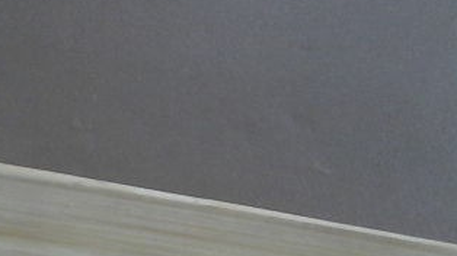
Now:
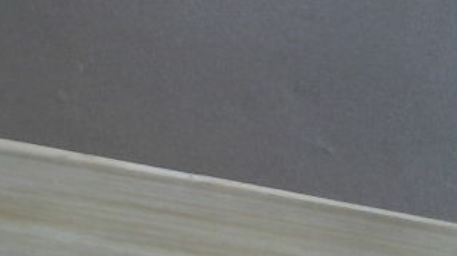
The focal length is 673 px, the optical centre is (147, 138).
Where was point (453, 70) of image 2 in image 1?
[442, 96]
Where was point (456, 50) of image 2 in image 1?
[445, 77]
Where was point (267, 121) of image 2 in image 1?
[267, 146]
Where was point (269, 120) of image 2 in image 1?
[270, 145]
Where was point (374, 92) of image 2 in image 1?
[368, 118]
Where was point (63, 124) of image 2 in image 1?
[78, 151]
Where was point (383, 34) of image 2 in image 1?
[376, 63]
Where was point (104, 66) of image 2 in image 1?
[115, 96]
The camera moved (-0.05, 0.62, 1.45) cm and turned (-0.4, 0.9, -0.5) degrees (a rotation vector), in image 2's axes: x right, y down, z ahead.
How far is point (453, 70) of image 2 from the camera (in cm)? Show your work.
Same point in image 1: (442, 96)
Lens distortion: small
With the camera's turn undone = (442, 96) rotated by (0.4, -0.9, 0.5) degrees = (430, 94)
Disparity in y = 94 - 70 = 24 px
Pixels from centre = 94 - 138 = -44 px
Depth = (focal length × move down - pixels from centre × move ahead) / disparity = (673 × 0.62 - (-44) × 1.45) / 24 = (417.26 - (-63.8)) / 24 = 481.06 / 24 = 20.0 cm
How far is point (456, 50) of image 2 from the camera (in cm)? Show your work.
Same point in image 1: (445, 77)
Lens distortion: small
With the camera's turn undone = (445, 77) rotated by (0.4, -0.9, 0.5) degrees = (433, 75)
Disparity in y = 75 - 50 = 25 px
Pixels from centre = 75 - 138 = -63 px
Depth = (focal length × move down - pixels from centre × move ahead) / disparity = (673 × 0.62 - (-63) × 1.45) / 25 = (417.26 - (-91.35)) / 25 = 508.61 / 25 = 20.3 cm
